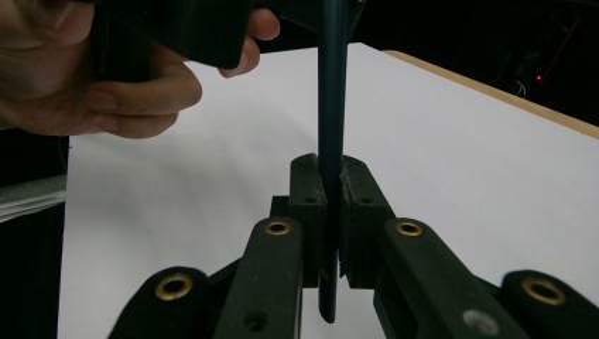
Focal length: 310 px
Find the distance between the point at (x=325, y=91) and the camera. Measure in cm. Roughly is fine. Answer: 7 centimetres.
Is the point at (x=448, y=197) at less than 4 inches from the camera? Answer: No.
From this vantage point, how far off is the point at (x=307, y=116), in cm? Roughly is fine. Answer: 34 centimetres.
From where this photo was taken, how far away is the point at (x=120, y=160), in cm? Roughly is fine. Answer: 26 centimetres.
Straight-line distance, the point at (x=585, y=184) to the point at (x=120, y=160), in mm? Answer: 404 millimetres.
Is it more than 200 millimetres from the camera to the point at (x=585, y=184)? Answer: Yes.
